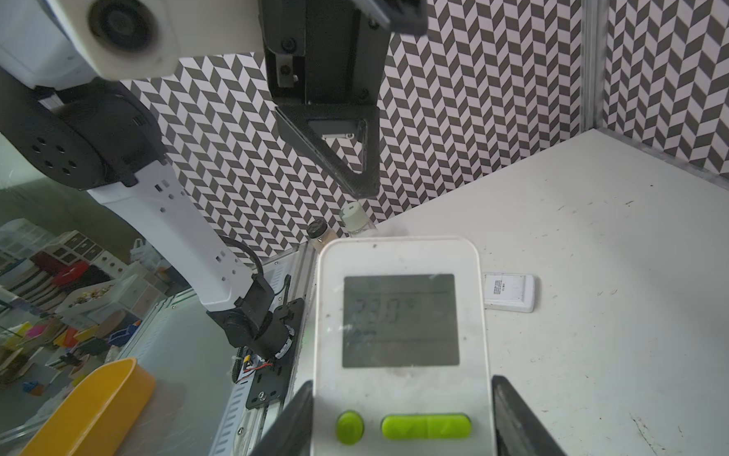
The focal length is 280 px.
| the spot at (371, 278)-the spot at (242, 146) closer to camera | The spot at (371, 278) |
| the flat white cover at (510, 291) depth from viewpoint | 372 millimetres |
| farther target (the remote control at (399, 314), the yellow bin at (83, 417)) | The yellow bin |
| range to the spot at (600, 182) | 466 millimetres |
